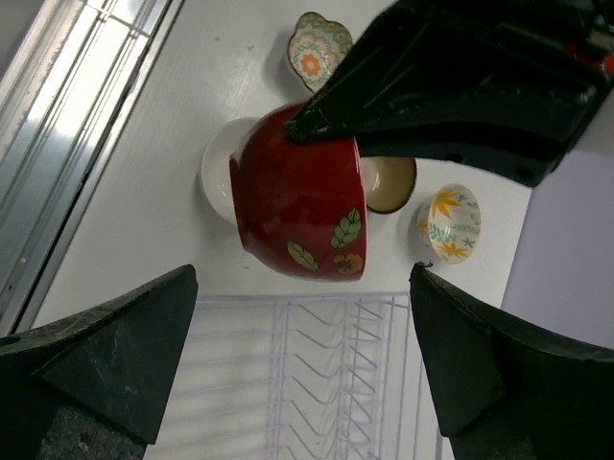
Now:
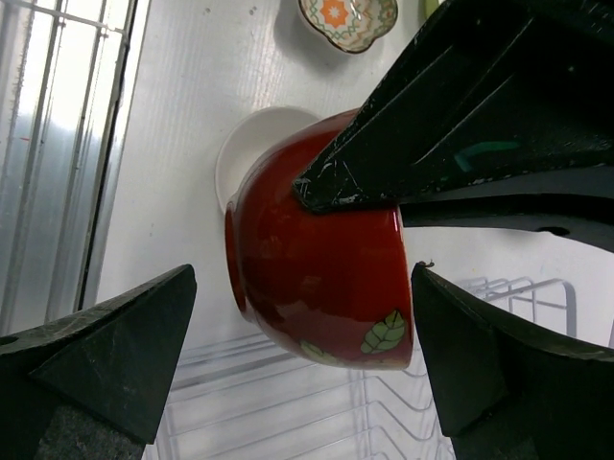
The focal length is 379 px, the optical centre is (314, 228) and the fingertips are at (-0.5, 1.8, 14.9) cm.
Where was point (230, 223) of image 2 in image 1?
[236, 169]
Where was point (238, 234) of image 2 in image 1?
[240, 176]
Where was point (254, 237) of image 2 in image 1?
[253, 175]
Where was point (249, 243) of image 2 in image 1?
[249, 182]
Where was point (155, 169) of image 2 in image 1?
[150, 145]
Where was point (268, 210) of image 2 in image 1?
[266, 155]
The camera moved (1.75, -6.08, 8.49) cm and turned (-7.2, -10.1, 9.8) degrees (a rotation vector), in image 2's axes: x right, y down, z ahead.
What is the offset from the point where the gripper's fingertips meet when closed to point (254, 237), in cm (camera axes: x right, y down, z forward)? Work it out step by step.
In image 1: (253, 175)
Lens distortion: small
With the camera's turn undone = (253, 175) rotated by (7.2, 10.1, -9.8) degrees = (307, 132)
Shift in y = 132 - 237 = -105 px
Pixels from centre = 132 - 228 = -96 px
Depth = (focal length * move down - pixels from centre * move ahead) / shift = (379 * (-6.08) - (-96) * 8.49) / (-105) = (-2304.32 - (-815.04)) / (-105) = -1489.28 / (-105) = 14.2 cm
Right of the camera = (x - centre x) * depth / focal length = (254 - 314) * 14.2 / 379 = -2.2 cm
Down from the camera = (y - centre y) * depth / focal length = (237 - 228) * 14.2 / 379 = 0.3 cm
From the fingertips = (right, down, depth) - fingertips = (-2.2, 0.3, 14.2) - (-0.5, 1.8, 14.9) = (-1.7, -1.5, -0.7) cm
Between the fingers? maybe
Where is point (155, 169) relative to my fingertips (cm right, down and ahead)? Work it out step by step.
In image 1: (150, 145)
Lens distortion: small
With the camera's turn undone = (150, 145) rotated by (7.2, 10.1, -9.8) degrees = (205, 123)
Shift in x = 205 - 155 = 50 px
Pixels from centre = 205 - 314 = -109 px
Depth = (focal length * move right - pixels from centre * move ahead) / shift = (379 * 1.75 - (-109) * 8.49) / 50 = (663.25 - (-925.41)) / 50 = 1588.66 / 50 = 31.8 cm
Right of the camera = (x - centre x) * depth / focal length = (155 - 314) * 31.8 / 379 = -13.3 cm
Down from the camera = (y - centre y) * depth / focal length = (169 - 228) * 31.8 / 379 = -5.0 cm
From the fingertips = (right, down, depth) - fingertips = (-13.3, -5.0, 31.8) - (-0.5, 1.8, 14.9) = (-12.8, -6.8, 16.9) cm
Between the fingers? no
